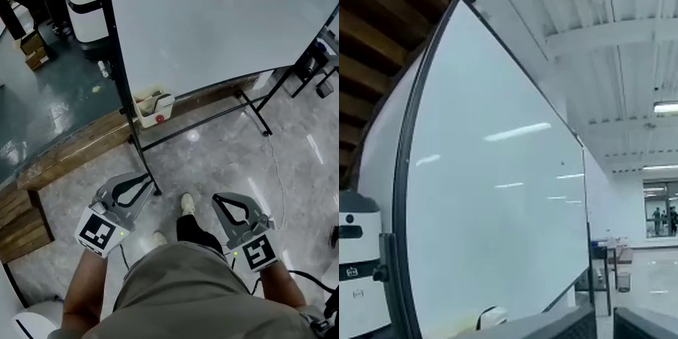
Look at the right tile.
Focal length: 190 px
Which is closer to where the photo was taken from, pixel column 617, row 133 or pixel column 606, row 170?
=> pixel column 617, row 133
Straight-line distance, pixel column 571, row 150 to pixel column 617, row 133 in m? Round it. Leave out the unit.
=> 2.5
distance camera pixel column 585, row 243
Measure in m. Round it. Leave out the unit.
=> 1.2
